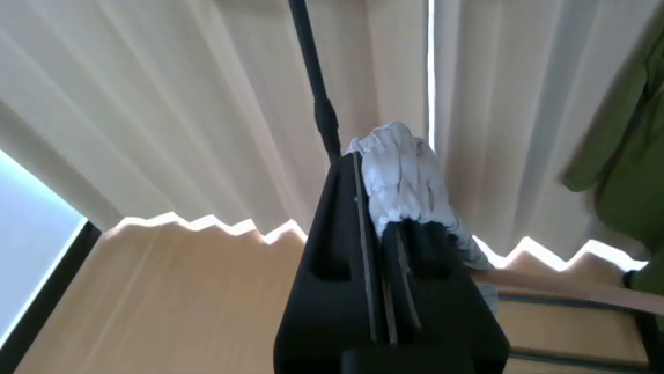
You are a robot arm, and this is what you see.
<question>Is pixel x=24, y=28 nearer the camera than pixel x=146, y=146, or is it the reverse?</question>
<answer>Pixel x=24, y=28.</answer>
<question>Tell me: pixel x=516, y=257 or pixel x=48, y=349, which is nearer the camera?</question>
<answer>Pixel x=516, y=257.</answer>
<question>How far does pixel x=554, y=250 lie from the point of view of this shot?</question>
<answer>3.8 feet.</answer>
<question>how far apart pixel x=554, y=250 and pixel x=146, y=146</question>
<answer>4.3 feet.</answer>
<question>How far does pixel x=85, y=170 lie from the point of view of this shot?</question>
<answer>4.6 feet.</answer>
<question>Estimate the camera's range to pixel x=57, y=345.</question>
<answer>4.7 feet.</answer>
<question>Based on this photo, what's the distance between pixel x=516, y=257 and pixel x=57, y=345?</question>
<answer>5.5 feet.</answer>
